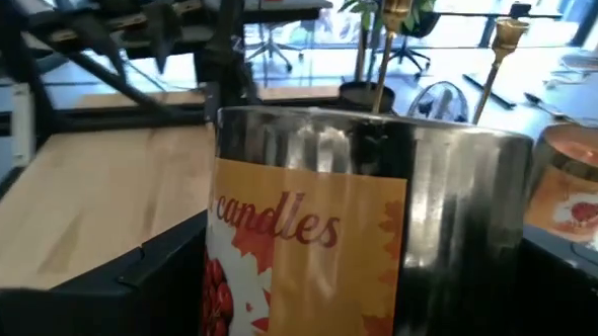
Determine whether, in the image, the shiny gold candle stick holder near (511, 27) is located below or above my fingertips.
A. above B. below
A.
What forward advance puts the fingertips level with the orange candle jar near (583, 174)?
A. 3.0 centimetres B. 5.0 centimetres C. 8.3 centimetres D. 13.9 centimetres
D.
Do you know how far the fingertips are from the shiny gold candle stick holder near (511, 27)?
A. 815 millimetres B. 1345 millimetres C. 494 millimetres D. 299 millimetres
D.
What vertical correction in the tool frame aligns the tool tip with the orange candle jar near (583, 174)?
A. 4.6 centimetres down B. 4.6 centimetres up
A.
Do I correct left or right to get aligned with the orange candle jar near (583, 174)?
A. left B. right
B.
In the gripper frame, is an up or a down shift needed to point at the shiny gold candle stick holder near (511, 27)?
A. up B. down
A.
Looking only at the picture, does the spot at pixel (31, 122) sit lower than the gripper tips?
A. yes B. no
B.
